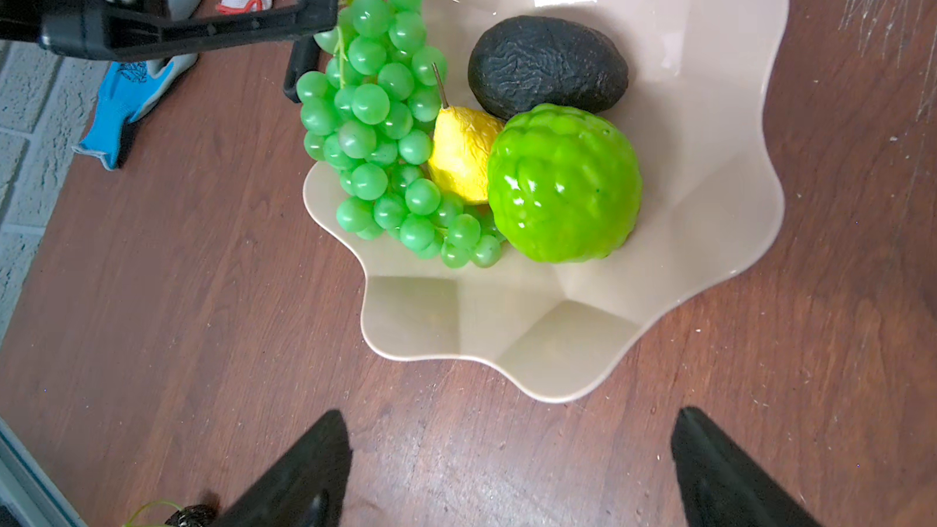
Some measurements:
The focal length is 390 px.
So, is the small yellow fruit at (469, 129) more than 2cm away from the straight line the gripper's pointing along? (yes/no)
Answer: yes
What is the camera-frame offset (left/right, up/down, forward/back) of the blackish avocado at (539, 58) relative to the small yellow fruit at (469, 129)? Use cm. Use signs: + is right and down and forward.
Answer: [3.7, -3.3, -0.7]
